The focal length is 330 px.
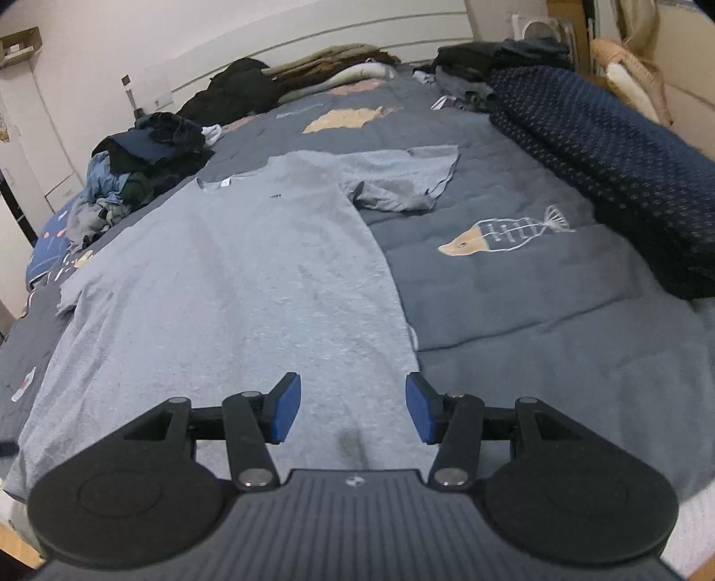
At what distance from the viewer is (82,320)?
356 millimetres

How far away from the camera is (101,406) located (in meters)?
0.245

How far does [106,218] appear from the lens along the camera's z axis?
699 millimetres

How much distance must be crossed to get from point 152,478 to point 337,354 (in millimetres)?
186

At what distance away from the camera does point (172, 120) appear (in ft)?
2.365

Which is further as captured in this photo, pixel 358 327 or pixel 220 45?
pixel 220 45

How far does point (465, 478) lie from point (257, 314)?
0.254 meters

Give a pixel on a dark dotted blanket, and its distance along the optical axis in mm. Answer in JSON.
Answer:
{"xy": [603, 157], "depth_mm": 248}

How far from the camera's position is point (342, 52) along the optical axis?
4.011ft

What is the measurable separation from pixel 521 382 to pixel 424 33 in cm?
182.8

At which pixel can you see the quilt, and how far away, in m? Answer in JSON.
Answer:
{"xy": [514, 286], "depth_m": 0.237}

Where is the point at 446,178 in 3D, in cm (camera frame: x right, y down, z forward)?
(11.5, -15.2, 38.7)

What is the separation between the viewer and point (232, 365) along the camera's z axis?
0.809 feet

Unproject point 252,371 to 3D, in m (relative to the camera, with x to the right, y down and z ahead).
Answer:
(-0.076, 0.053, 0.238)

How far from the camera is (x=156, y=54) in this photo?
1.309 meters

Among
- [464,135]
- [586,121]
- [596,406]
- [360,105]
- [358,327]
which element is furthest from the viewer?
[360,105]

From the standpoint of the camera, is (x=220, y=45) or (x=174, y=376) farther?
(x=220, y=45)

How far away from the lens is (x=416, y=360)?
214 millimetres

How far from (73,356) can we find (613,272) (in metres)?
0.568
